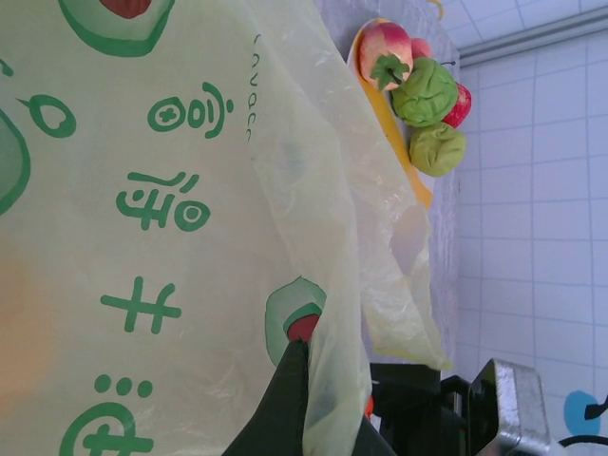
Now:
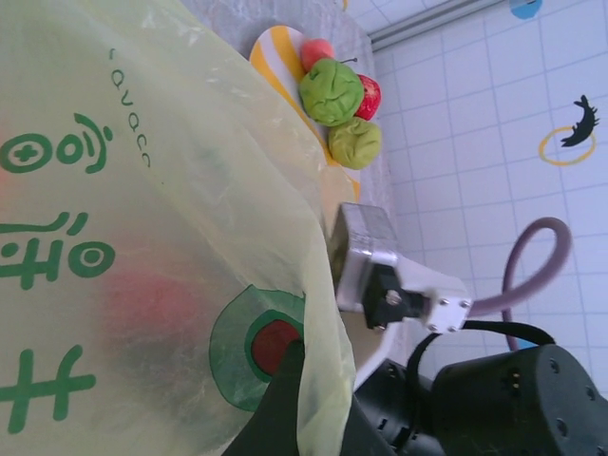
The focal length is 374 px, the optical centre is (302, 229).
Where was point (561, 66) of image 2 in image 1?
out of view
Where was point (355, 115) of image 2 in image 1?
[443, 120]
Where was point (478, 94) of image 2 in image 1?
[568, 123]
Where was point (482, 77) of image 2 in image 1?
[575, 105]
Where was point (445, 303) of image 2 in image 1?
moved
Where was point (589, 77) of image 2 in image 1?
out of view
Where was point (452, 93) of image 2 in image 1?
[539, 119]
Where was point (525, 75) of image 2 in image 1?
out of view
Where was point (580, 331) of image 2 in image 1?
out of view
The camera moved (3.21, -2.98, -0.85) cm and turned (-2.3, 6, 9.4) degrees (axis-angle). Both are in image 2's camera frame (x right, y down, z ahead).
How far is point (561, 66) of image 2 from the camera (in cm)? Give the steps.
In image 1: out of view, so can't triangulate
Depth by eye ≈ 62.8 cm
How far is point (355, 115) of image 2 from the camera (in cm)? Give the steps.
In image 1: (443, 120)
Lens distortion: small
Without the rotation = (443, 120) rotated by (2.3, -6, -9.4) degrees = (381, 89)
Parallax in x = 381 − 355 = 26 px
Pixels from centre = 381 − 302 = 79 px
Depth = (focal length × move right − pixels from centre × move ahead) / parallax = (374 × 3.21 − 79 × (-0.85)) / 26 = (1200.54 − (-67.15)) / 26 = 1267.69 / 26 = 48.8 cm
